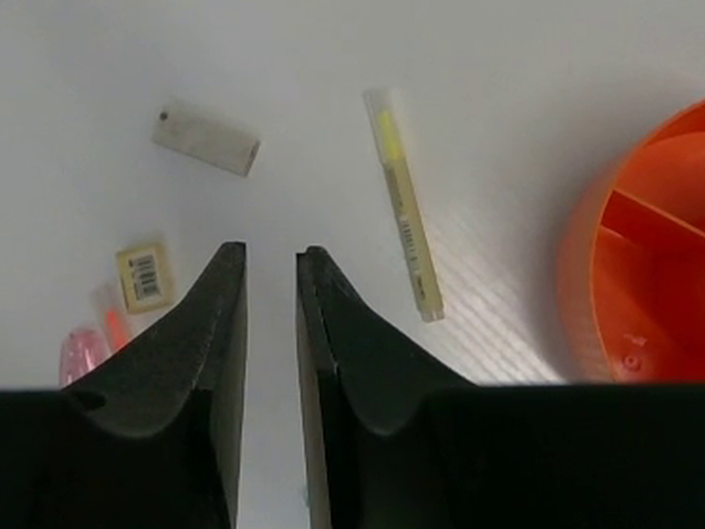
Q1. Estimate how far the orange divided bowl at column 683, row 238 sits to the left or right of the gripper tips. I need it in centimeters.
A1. 15.5cm right

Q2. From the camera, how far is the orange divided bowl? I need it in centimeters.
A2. 28.0cm

